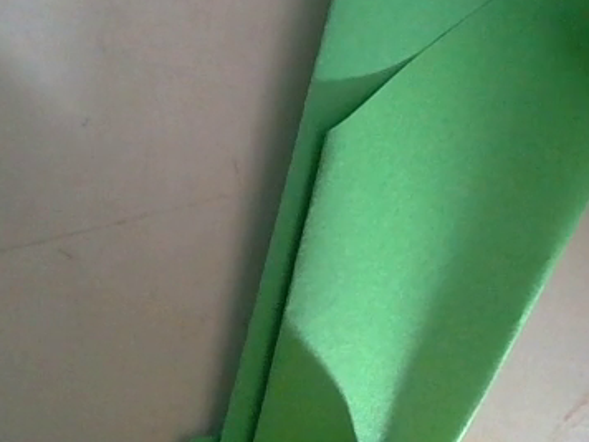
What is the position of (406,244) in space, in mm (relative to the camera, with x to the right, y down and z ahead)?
(15, 3, 89)

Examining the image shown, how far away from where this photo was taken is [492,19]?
0.092 m

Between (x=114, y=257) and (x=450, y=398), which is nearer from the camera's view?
(x=114, y=257)

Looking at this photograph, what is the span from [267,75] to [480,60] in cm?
3.3

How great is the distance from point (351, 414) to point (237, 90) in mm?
45

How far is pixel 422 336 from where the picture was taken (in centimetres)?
9.2

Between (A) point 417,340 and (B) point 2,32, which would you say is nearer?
(B) point 2,32

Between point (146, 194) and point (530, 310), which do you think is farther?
point (530, 310)

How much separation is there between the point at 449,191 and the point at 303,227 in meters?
0.024

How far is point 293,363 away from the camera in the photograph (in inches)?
3.22

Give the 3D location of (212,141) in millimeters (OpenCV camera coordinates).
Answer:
(-9, -9, 77)

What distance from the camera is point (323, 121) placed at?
8.1 cm

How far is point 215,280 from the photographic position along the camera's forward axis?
0.257 feet

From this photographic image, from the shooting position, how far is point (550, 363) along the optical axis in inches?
4.40

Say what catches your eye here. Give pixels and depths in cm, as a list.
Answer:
- paper (430, 214): 9.0 cm

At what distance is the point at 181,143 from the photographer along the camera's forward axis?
0.075 m

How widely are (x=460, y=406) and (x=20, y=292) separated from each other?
6.4 centimetres

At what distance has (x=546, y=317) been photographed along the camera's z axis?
110 millimetres
